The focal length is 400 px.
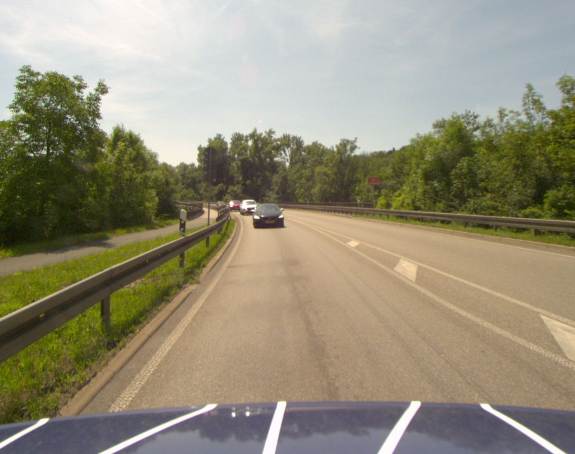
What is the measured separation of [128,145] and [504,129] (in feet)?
71.6

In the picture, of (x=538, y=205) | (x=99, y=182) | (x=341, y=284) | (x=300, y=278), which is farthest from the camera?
(x=99, y=182)

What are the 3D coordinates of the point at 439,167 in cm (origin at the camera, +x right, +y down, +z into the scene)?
(861, -343, 2251)

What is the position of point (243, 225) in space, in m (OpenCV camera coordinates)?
(-3.00, -0.16, 26.79)

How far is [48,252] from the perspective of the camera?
13.2 m

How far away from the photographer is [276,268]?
9.91m

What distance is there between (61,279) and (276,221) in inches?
598

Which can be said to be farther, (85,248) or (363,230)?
(363,230)

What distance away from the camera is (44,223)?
15.5 meters

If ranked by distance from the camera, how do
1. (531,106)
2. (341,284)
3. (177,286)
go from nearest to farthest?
(177,286)
(341,284)
(531,106)

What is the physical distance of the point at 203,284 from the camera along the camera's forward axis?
8.32 m

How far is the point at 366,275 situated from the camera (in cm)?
881

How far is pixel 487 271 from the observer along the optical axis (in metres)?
8.83

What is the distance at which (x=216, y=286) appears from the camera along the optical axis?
808 centimetres

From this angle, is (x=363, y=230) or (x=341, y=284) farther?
(x=363, y=230)

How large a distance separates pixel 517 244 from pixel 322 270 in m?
6.60

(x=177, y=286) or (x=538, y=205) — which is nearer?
(x=177, y=286)

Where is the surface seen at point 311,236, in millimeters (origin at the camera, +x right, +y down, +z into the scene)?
(1046, 410, 17596)

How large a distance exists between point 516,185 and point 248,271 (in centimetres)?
1343

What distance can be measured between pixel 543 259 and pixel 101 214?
17.1 meters

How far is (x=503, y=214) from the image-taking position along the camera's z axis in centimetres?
1728

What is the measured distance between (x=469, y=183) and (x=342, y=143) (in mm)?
39382

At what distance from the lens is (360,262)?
10406mm
